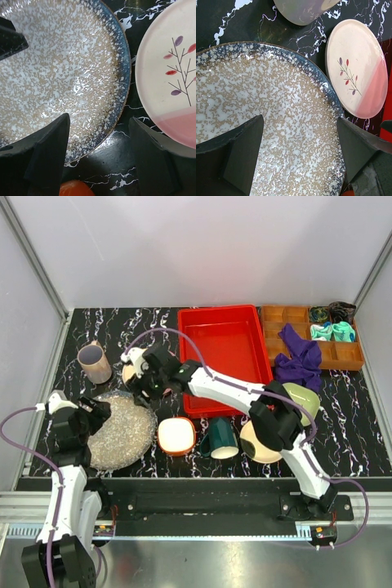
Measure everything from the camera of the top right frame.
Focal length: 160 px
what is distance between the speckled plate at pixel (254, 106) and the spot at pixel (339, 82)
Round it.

Best guess: 17 cm.

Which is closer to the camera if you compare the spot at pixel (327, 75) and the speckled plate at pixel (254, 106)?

I'd say the speckled plate at pixel (254, 106).

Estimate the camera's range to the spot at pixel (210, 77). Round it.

I'd say 18 cm.

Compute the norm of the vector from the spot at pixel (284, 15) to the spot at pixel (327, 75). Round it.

About 12 cm, straight-line.

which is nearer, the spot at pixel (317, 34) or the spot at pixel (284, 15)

The spot at pixel (284, 15) is closer.

